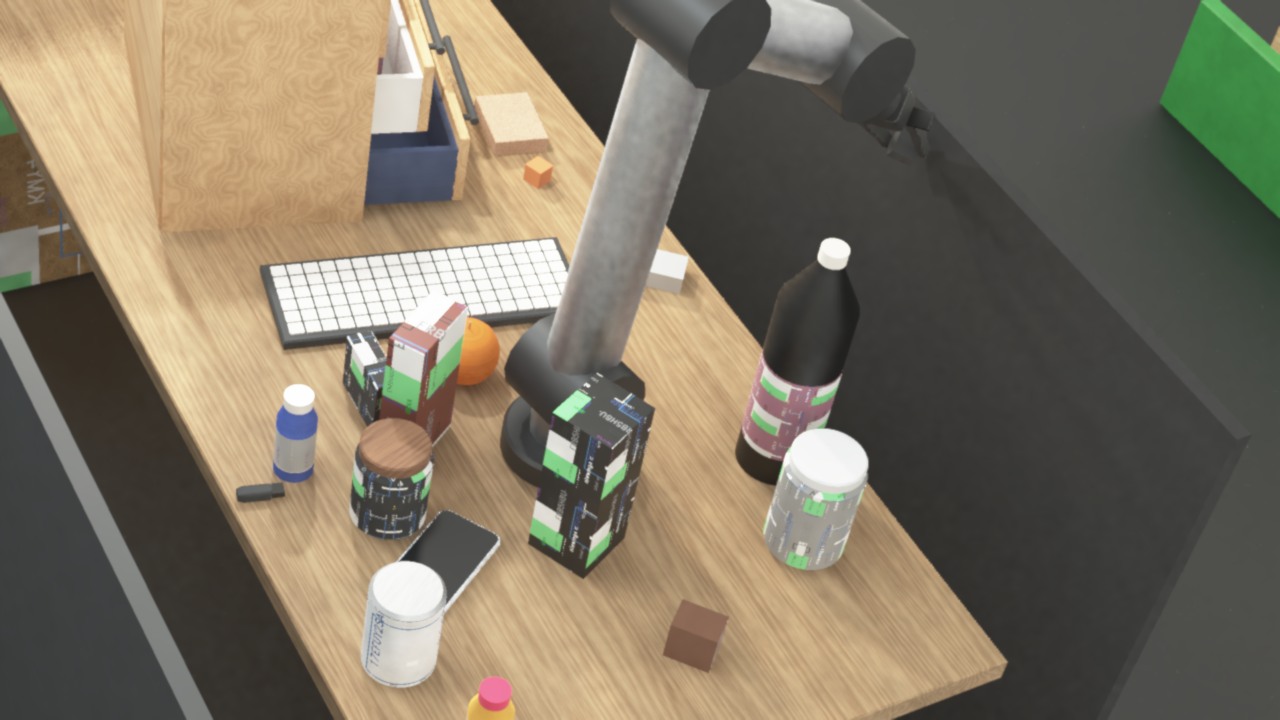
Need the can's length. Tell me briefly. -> I'd say 13 centimeters.
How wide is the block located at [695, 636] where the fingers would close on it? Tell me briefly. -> It measures about 5 centimeters.
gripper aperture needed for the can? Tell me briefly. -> 7 centimeters
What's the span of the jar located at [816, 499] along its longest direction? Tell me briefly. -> I make the jar located at [816, 499] about 15 centimeters.
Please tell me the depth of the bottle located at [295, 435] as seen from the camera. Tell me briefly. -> Roughly 229 centimeters from the viewpoint.
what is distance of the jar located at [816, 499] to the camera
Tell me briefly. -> The camera is 229 centimeters from the jar located at [816, 499].
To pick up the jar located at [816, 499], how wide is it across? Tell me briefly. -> roughly 9 centimeters
